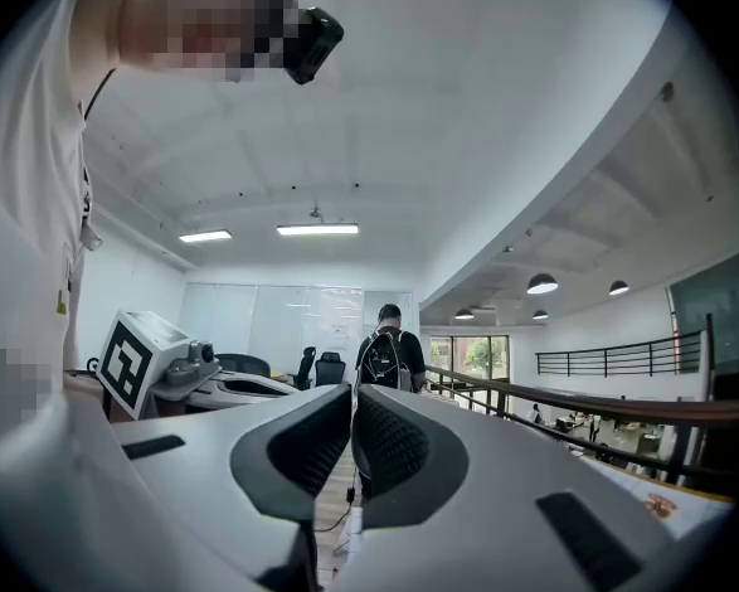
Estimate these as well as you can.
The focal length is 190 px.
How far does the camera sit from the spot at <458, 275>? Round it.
about 7 feet

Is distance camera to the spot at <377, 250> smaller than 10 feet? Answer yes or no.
no

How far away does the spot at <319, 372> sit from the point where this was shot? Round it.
about 10 feet

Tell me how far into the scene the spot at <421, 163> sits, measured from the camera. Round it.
about 8 feet

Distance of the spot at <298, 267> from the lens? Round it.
about 12 feet

